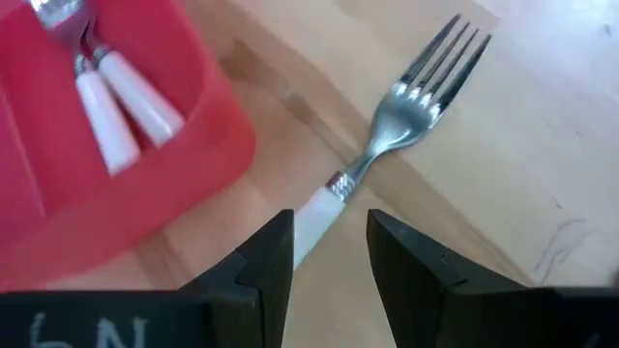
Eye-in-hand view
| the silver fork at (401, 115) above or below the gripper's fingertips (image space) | above |
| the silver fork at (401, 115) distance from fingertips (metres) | 0.058 |
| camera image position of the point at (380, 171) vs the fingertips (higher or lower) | higher |
